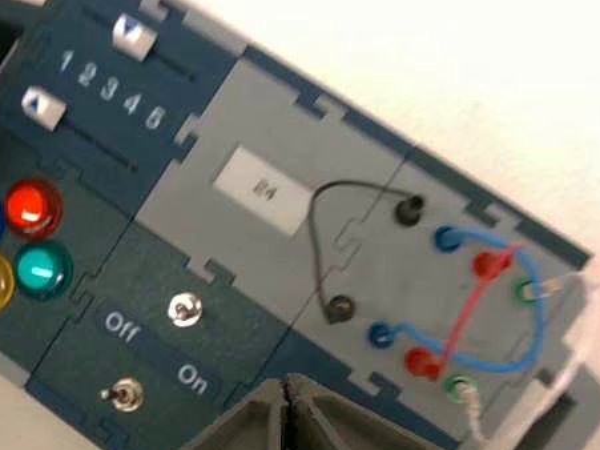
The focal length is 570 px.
<question>Am I right that the teal button at (41,260) is wider than 1 cm? Yes or no?</question>
<answer>yes</answer>
<question>depth from camera for the teal button at (41,260)</question>
<answer>29.5 cm</answer>
